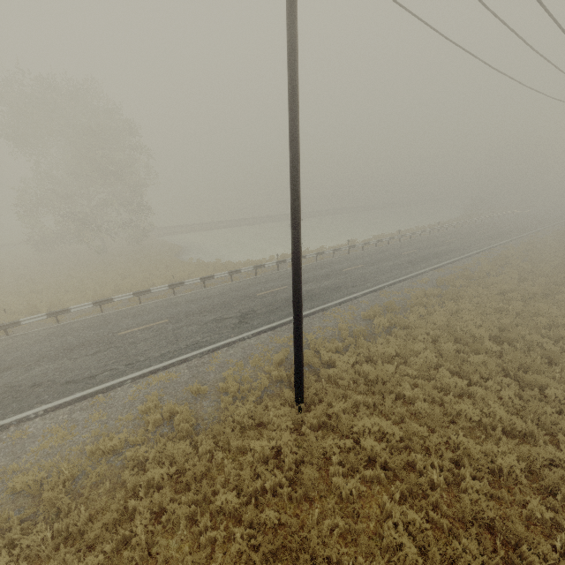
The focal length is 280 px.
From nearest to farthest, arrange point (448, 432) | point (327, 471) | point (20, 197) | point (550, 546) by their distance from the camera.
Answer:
1. point (550, 546)
2. point (327, 471)
3. point (448, 432)
4. point (20, 197)

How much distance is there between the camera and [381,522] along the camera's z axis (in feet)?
18.9

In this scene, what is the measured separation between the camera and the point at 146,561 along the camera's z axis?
5.36m

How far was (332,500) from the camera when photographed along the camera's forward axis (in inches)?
243

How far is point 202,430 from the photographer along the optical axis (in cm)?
808

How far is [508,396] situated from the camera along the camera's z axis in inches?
332

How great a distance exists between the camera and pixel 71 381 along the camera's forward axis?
9961 millimetres

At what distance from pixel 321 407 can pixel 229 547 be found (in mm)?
3673

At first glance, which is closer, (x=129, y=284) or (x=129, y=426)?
(x=129, y=426)

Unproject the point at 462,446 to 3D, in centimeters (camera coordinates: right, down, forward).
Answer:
(437, 398, 687)

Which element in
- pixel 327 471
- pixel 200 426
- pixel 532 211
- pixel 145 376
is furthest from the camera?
pixel 532 211

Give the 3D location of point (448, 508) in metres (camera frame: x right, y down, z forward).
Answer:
(3.51, 4.78, 5.99)

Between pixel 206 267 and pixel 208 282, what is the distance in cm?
433

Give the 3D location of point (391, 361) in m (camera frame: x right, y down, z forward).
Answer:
(4.22, 3.06, 10.95)

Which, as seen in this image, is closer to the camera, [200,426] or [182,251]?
[200,426]

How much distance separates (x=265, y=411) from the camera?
8.29 meters

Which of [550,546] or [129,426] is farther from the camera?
[129,426]

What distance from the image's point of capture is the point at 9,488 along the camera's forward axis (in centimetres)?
614

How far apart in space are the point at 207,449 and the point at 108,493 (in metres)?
2.32

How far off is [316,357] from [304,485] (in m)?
4.49

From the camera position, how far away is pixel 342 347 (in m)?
11.5
